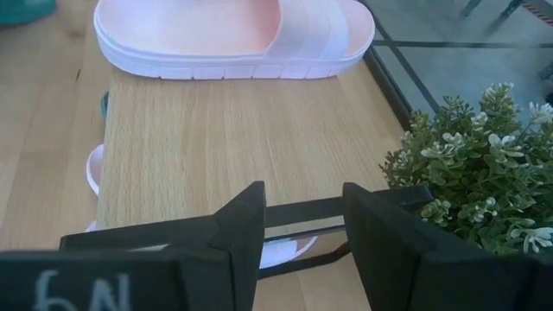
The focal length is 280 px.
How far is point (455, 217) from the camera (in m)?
0.212
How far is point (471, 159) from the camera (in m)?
0.209
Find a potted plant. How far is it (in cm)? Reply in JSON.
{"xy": [477, 155], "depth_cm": 20.4}
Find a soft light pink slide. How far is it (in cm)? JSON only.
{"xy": [169, 39], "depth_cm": 21.7}
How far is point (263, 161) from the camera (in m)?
0.207
